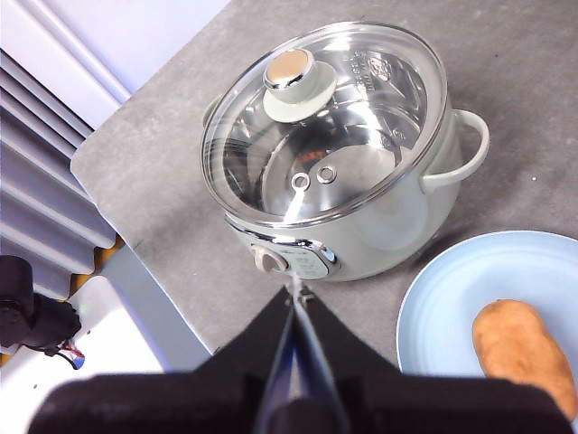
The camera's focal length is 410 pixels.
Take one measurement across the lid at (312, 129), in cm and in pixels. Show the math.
Actual size ≈ 23.0 cm
Edges: (206, 183), (441, 66)
Size in pixels = sqrt((441 - 206)^2 + (183 - 66)^2) = 263 px
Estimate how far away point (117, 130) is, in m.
0.750
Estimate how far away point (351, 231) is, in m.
0.328
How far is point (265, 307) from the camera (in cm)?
10.9
